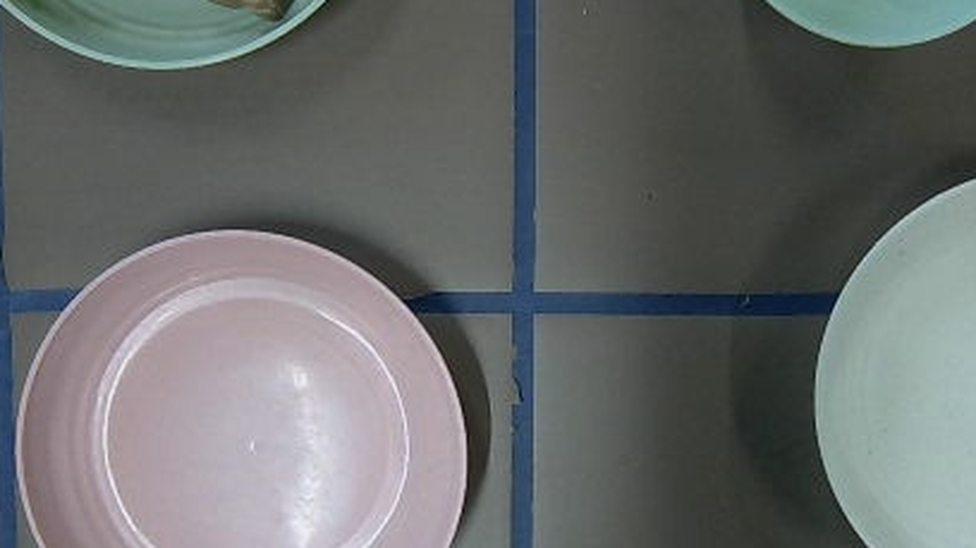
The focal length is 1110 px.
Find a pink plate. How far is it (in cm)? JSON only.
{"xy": [242, 424], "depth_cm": 51.9}
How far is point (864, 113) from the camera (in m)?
0.502
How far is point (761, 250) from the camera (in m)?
0.508
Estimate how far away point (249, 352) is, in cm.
51.6
